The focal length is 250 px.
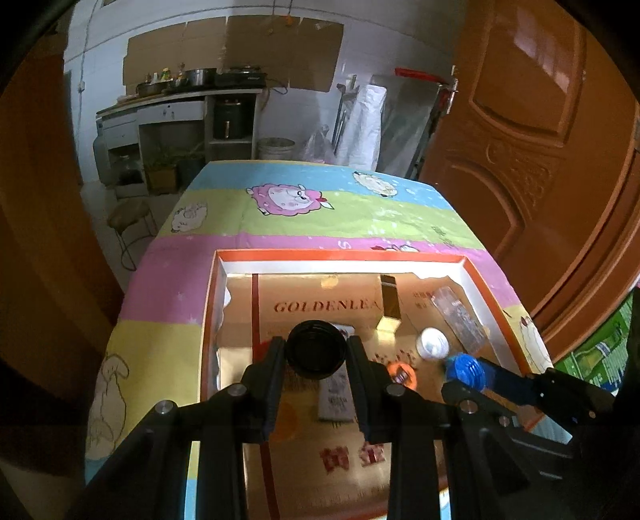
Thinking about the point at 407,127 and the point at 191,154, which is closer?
the point at 407,127

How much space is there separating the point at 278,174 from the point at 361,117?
3.467 feet

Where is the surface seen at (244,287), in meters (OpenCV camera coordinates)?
(-0.070, 0.007, 0.230)

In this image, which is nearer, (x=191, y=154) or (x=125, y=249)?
(x=125, y=249)

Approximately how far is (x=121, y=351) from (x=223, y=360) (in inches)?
3.90

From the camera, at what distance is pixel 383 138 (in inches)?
57.70

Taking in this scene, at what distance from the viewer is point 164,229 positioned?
27.6 centimetres

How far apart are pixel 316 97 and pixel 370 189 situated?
1.705 m

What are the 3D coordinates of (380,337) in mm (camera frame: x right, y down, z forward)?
(57, 52, 210)

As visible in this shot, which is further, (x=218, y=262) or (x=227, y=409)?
(x=218, y=262)

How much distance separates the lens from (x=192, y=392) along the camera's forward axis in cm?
15.4

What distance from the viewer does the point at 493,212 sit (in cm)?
60.8

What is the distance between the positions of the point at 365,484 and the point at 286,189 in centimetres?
39.8

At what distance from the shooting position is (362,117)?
44.85 inches

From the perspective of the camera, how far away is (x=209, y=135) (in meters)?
1.296

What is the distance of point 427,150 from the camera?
0.968 metres

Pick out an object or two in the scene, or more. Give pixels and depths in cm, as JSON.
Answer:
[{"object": "orange cap", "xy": [402, 371], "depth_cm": 17.6}]

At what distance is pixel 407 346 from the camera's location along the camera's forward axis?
207 millimetres
